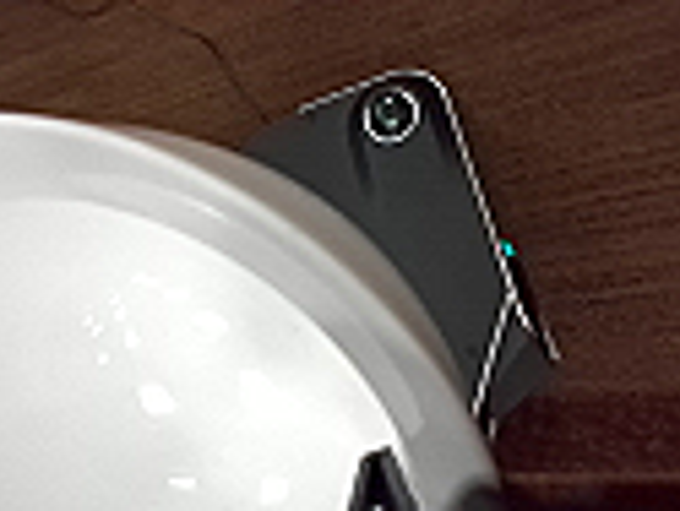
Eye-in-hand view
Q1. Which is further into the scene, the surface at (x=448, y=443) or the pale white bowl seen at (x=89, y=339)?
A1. the pale white bowl seen at (x=89, y=339)

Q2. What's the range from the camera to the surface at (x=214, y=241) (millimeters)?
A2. about 117 mm

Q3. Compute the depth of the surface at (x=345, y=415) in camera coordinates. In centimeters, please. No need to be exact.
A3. about 14 cm

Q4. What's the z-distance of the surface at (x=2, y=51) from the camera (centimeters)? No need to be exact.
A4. about 105 cm

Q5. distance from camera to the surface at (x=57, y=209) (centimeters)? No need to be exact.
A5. about 14 cm

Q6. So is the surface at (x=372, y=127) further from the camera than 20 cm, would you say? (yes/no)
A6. yes

